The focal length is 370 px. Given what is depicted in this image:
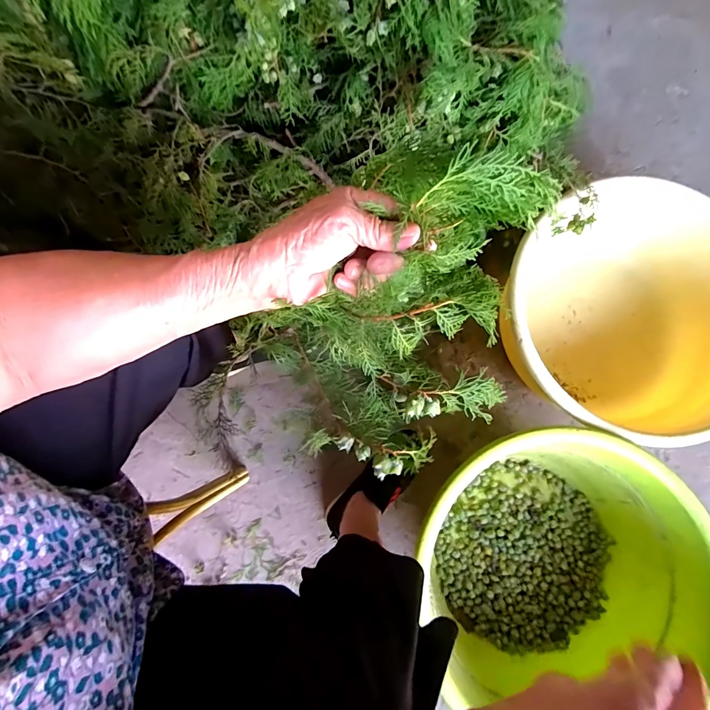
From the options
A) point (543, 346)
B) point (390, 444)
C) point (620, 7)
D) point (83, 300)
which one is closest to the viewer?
point (83, 300)

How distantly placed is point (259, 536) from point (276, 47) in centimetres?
79.0

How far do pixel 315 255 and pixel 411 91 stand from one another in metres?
0.332

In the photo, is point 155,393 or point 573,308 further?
point 573,308

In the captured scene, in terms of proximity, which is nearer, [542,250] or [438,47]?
[438,47]

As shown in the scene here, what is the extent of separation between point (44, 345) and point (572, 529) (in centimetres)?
83.1

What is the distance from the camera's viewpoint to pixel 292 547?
708 millimetres

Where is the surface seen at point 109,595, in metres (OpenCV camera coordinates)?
(-0.190, 0.187, 0.292)

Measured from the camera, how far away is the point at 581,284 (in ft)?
2.548

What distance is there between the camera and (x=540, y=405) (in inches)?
29.36

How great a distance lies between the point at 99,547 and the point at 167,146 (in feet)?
1.724

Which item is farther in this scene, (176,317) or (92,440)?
(92,440)

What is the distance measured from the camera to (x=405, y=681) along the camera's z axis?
0.312m

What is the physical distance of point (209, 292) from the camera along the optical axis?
0.262 metres

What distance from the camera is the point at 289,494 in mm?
720

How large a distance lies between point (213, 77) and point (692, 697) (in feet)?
2.678

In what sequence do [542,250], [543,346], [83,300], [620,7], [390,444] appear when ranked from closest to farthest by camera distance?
[83,300], [390,444], [542,250], [543,346], [620,7]

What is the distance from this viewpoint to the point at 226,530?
71.1 cm

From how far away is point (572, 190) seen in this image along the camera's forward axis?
0.617m

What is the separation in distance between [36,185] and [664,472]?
1.032 metres

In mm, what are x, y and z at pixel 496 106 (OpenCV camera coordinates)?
(172, -302, 449)

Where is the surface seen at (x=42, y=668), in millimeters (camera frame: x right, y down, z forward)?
(-181, 182, 218)

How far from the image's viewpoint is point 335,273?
27.9 centimetres
